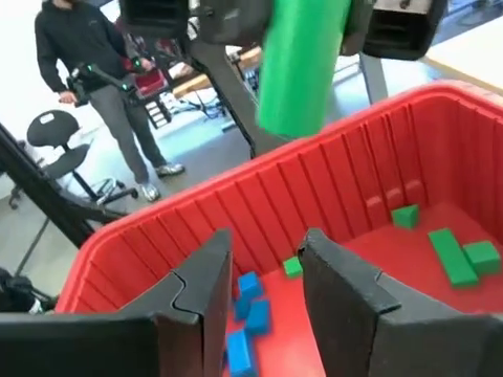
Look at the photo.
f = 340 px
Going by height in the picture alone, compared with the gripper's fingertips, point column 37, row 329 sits lower.
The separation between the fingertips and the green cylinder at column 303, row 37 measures 8.5 cm.
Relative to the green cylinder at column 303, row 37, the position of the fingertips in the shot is lower.
